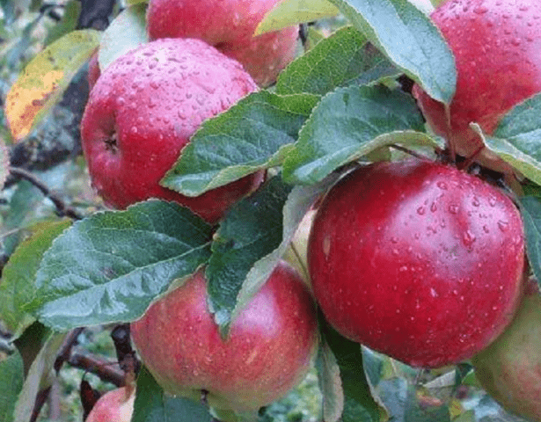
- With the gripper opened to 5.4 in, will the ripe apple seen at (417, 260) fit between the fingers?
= Yes
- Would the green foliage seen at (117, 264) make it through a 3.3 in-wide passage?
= Yes
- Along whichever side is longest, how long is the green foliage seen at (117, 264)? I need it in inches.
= 3
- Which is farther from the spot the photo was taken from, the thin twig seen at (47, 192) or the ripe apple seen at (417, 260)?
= thin twig
